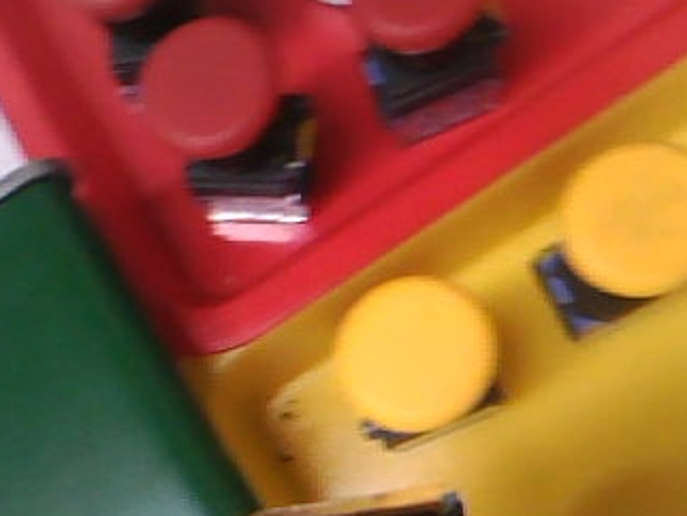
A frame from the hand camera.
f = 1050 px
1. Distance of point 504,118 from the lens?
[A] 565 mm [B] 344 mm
B
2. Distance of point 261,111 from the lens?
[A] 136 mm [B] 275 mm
B
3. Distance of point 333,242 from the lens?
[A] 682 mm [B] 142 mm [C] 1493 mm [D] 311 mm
D
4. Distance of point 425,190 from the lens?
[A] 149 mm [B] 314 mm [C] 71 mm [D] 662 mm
B
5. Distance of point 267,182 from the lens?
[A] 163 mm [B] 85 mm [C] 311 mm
C
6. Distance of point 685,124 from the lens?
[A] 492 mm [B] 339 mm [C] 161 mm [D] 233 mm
B
